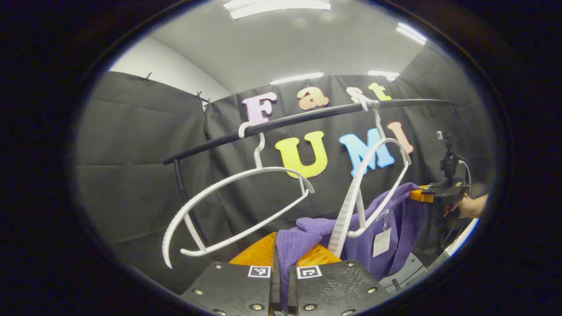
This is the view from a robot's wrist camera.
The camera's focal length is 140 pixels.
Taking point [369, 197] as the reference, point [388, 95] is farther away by 14.8cm.
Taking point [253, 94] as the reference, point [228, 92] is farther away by 126.3cm.
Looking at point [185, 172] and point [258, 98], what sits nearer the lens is point [185, 172].
